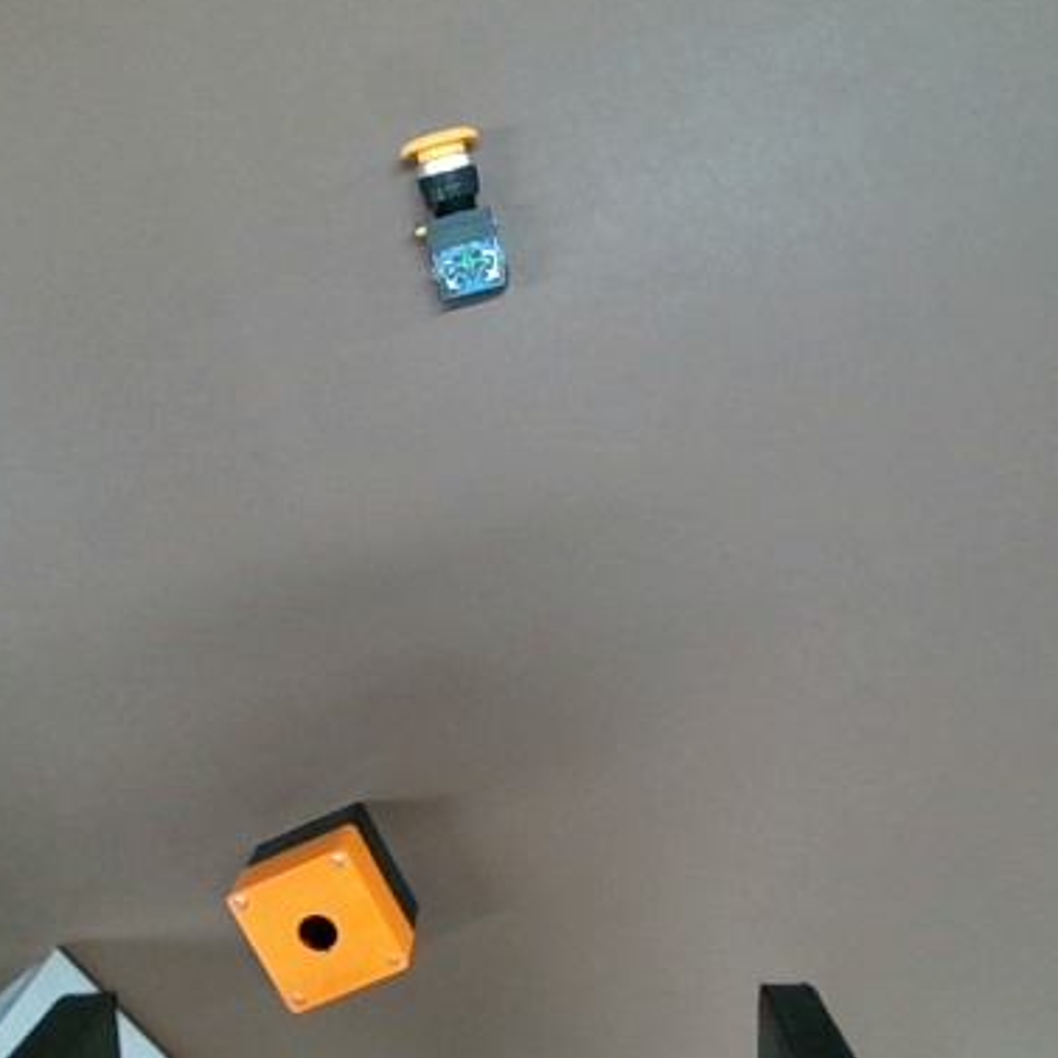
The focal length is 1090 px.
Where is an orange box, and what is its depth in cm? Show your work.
Position in the image: (321, 902)
Edges: (287, 835), (363, 985)
Size in the image = sqrt((363 - 287)^2 + (985 - 835)^2) = 168 px
Actual size ≈ 9.2 cm
Depth = focal length * actual size / size in the image = 1090 * 9.2 / 168 = 59.7 cm
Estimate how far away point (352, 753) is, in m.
0.615
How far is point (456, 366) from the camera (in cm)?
56.2
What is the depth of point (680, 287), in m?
0.550
